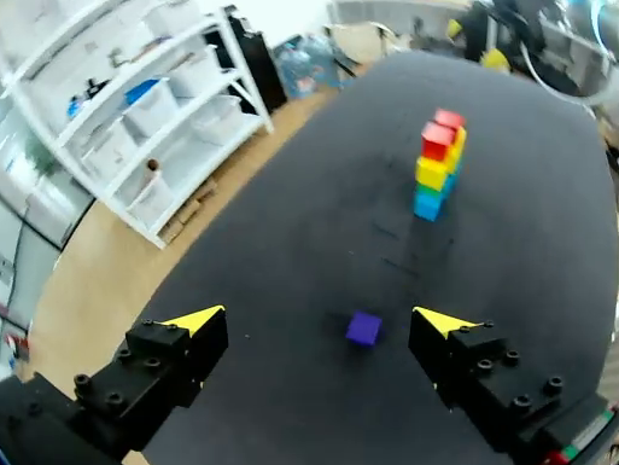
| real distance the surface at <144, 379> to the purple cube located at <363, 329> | 22.6cm. |
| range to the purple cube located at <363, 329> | 24.5cm. |
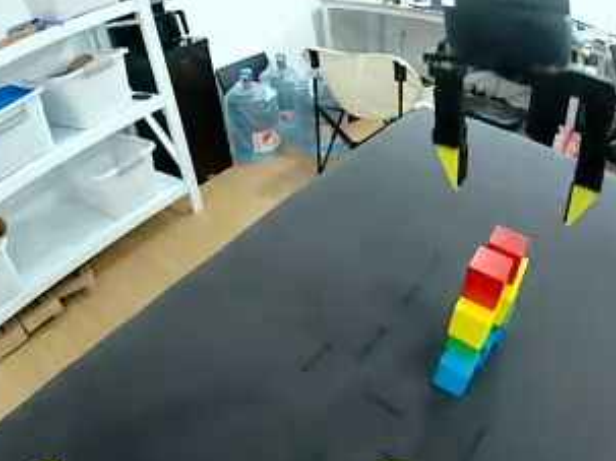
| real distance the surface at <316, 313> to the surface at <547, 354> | 24.4cm. |
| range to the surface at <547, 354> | 36.8cm. |
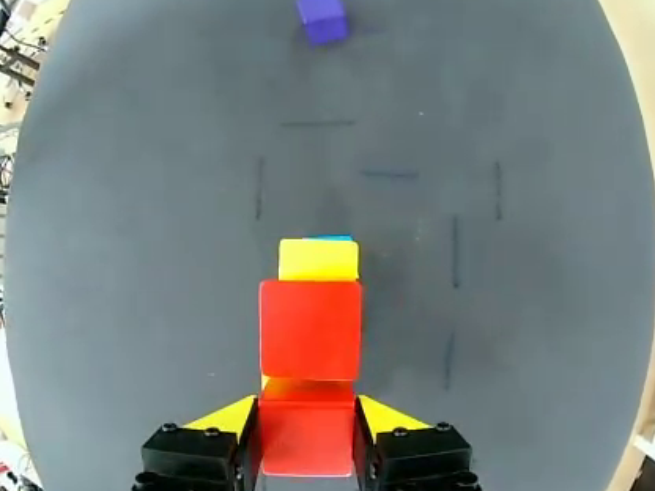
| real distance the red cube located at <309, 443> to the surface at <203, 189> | 18.8cm. |
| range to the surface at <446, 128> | 21.1cm. |
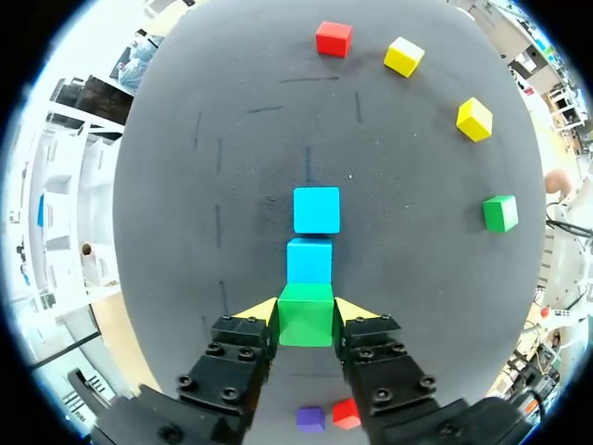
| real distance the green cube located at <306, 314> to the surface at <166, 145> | 22.9cm. |
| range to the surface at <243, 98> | 15.9cm. |
